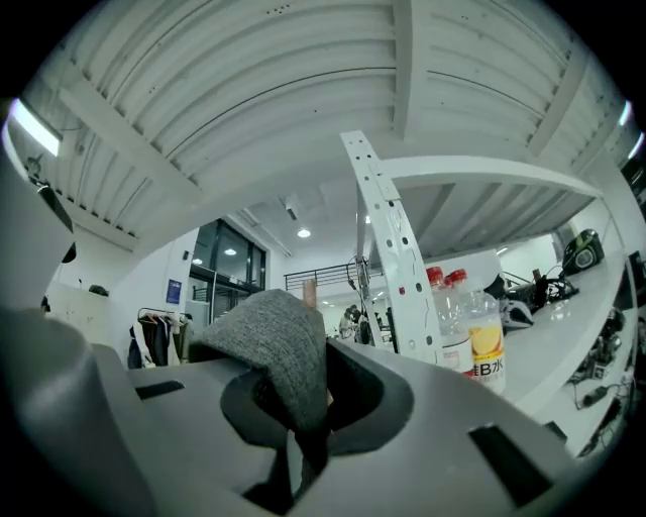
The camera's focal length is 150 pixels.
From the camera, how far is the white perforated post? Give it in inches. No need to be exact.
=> Close to 7 inches.
